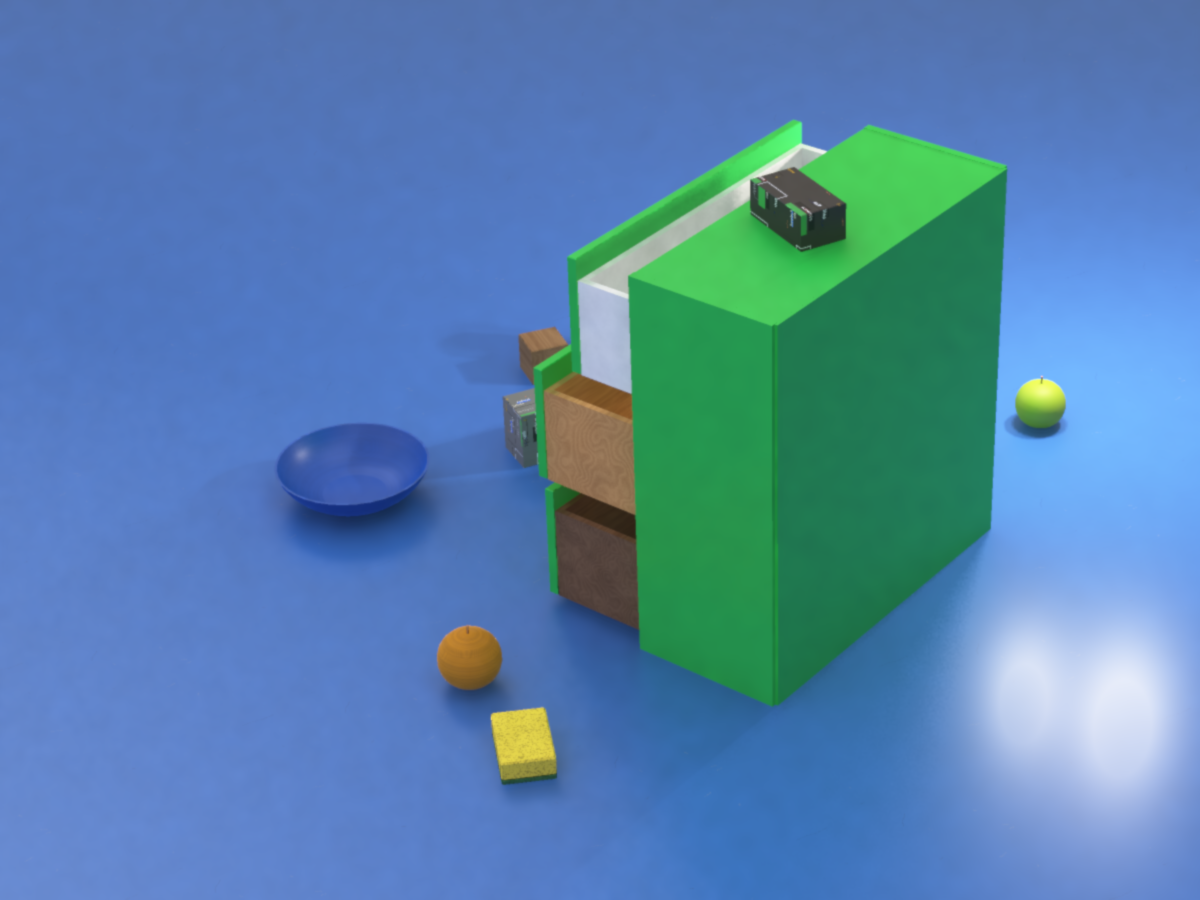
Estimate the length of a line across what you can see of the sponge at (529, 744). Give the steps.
Actual size ≈ 6.3 cm
Edges: (495, 749), (552, 742)
Apparent size = √((552 − 495)² + (749 − 742)²) = 57 px
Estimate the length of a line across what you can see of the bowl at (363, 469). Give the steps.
Actual size ≈ 19.0 cm
Edges: (274, 469), (426, 469)
Apparent size = 426 − 274 = 152 px
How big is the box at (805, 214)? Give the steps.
Actual size ≈ 12.0 cm
Edges: (753, 178), (840, 239)
Apparent size = √((840 − 753)² + (239 − 178)²) = 106 px
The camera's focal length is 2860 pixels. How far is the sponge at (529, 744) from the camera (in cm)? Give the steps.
Depth = focal length × actual size ÷ apparent size = 2860 × 6.3 ÷ 57 = 316.1 cm
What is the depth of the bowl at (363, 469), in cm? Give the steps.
Depth = focal length × actual size ÷ apparent size = 2860 × 19.0 ÷ 152 = 357.5 cm
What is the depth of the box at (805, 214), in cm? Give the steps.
Depth = focal length × actual size ÷ apparent size = 2860 × 12.0 ÷ 106 = 323.8 cm
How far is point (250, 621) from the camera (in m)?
3.369
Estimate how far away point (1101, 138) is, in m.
4.392
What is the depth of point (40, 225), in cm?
426.3
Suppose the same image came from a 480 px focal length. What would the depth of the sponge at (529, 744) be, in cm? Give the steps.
Depth = focal length × actual size ÷ apparent size = 480 × 6.3 ÷ 57 = 53.1 cm
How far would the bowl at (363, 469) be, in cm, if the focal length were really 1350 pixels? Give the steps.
Depth = focal length × actual size ÷ apparent size = 1350 × 19.0 ÷ 152 = 168.8 cm
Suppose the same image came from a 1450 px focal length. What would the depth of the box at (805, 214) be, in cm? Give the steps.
Depth = focal length × actual size ÷ apparent size = 1450 × 12.0 ÷ 106 = 164.2 cm
